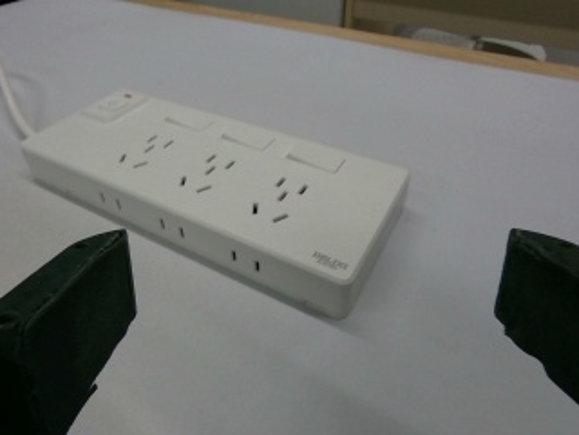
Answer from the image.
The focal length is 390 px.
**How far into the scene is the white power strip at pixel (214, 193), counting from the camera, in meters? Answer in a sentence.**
From the viewpoint of this photo, the white power strip at pixel (214, 193) is 0.193 meters away.

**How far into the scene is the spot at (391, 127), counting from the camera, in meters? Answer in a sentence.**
From the viewpoint of this photo, the spot at (391, 127) is 0.284 meters away.

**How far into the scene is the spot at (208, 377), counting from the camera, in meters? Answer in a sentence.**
From the viewpoint of this photo, the spot at (208, 377) is 0.149 meters away.

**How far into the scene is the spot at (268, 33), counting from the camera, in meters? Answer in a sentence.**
From the viewpoint of this photo, the spot at (268, 33) is 0.435 meters away.

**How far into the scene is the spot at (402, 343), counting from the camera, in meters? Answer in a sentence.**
From the viewpoint of this photo, the spot at (402, 343) is 0.161 meters away.

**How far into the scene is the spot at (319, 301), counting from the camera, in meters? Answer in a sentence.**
From the viewpoint of this photo, the spot at (319, 301) is 0.167 meters away.

